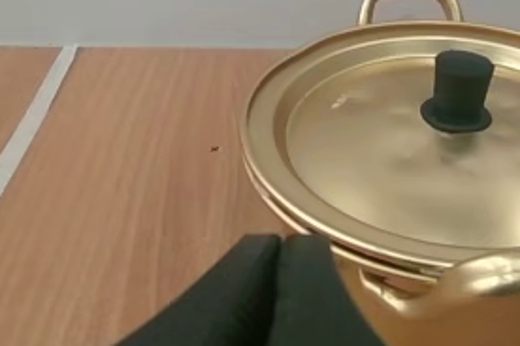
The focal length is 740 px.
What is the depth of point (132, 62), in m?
0.465
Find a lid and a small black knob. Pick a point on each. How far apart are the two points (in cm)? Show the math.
Lid: at (432, 143), depth ≈ 26.6 cm
Small black knob: at (456, 110), depth ≈ 27.4 cm
Offset across the image ≈ 1.6 cm
Depth offset = 27.4 - 26.6 = 0.8 cm
Total distance = √(offset across the image² + depth offset²) = √(1.6² + 0.8²) = 1.8 cm
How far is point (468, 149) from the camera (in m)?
0.264
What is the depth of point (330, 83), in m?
0.316
